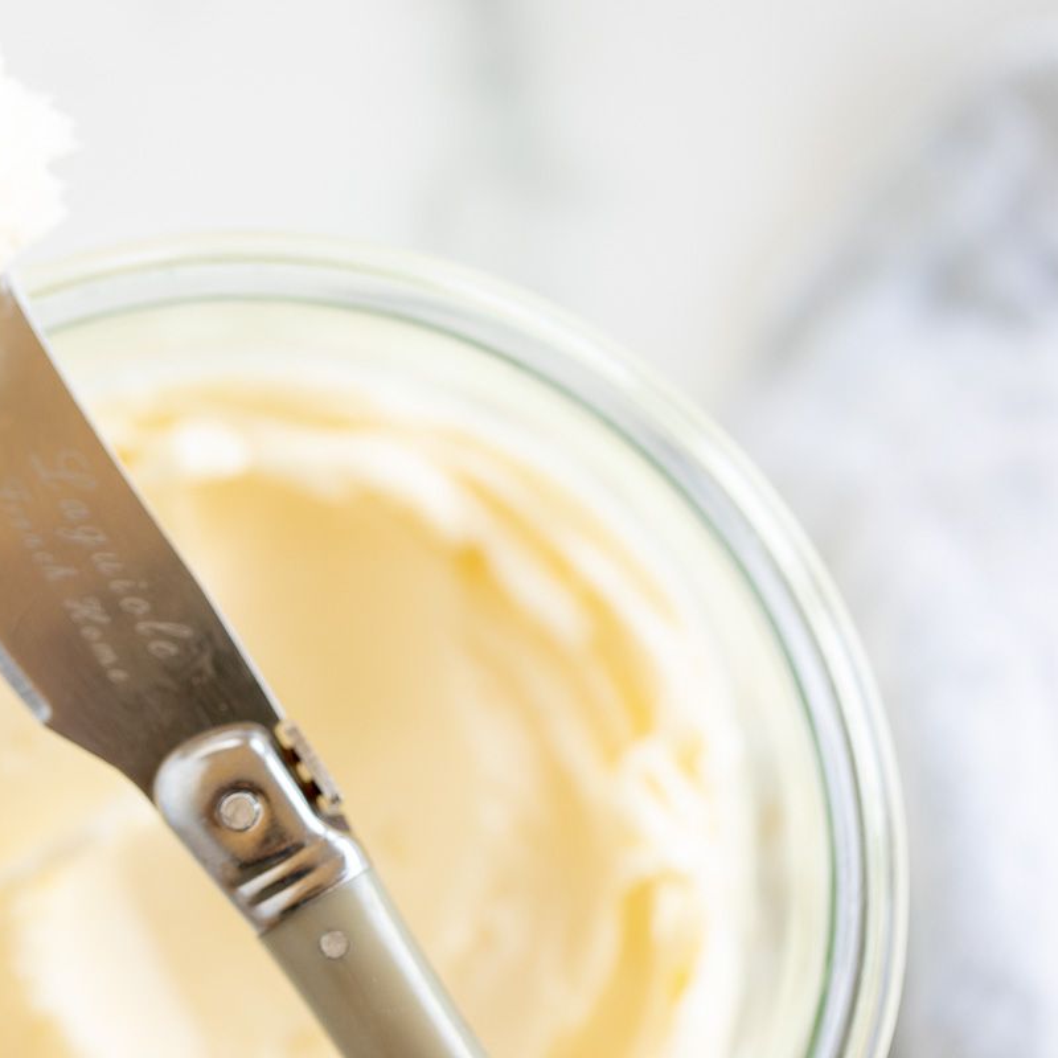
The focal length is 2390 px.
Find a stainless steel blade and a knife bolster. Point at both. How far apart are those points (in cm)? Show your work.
Stainless steel blade: at (65, 558), depth ≈ 21.5 cm
Knife bolster: at (257, 819), depth ≈ 20.7 cm
Gap in the image plane ≈ 2.8 cm
Depth gap = 21.5 - 20.7 = 0.8 cm
Straight-line distance = sqrt(gap in the image plane^2 + depth gap^2) = sqrt(2.8^2 + 0.8^2) = 2.9 cm
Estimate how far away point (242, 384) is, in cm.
25.9
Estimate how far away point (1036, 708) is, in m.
0.284
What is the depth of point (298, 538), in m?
0.257
